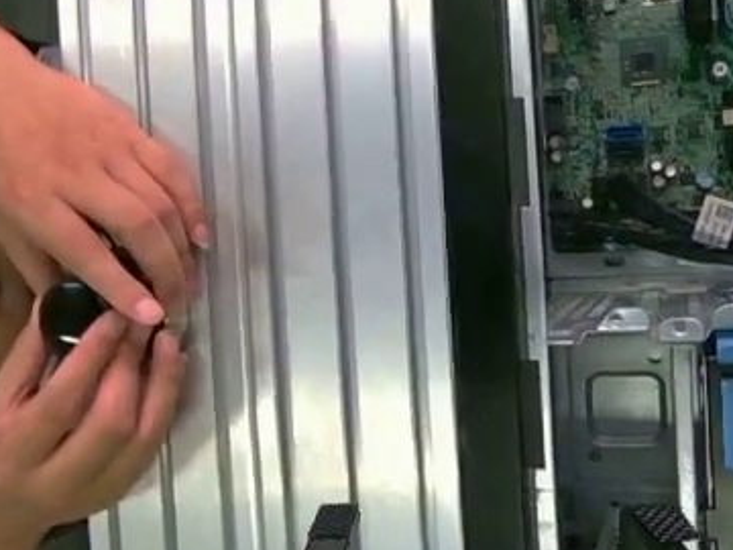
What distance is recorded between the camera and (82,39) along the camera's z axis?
0.494 m

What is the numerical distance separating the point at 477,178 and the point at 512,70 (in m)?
0.033

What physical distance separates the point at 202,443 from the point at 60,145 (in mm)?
183

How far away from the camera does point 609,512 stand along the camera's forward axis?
387 mm

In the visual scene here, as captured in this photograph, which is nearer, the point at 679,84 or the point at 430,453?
the point at 679,84

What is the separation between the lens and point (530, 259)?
231mm

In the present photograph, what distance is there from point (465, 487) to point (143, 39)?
0.353 meters

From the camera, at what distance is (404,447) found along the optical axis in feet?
1.418

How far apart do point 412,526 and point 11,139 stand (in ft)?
0.971

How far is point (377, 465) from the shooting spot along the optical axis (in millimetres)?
439

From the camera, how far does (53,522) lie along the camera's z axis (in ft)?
1.498

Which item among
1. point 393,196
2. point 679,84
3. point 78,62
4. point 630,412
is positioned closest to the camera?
point 679,84

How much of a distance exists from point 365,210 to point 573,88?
0.128 metres

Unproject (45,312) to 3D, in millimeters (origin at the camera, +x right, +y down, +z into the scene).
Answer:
(-167, 19, 442)

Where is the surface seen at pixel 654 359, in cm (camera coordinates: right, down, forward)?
(13.6, 4.0, 37.2)

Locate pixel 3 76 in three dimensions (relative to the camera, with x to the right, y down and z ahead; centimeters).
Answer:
(-20.3, -11.2, 46.5)

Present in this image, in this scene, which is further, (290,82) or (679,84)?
(290,82)

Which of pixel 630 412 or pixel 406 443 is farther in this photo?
pixel 406 443

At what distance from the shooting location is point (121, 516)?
50.4 centimetres

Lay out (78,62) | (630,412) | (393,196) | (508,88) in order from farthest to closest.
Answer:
(78,62), (393,196), (630,412), (508,88)

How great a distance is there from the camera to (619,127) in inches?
13.93

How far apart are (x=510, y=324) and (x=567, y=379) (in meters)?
0.176

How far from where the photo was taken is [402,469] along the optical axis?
0.434 meters
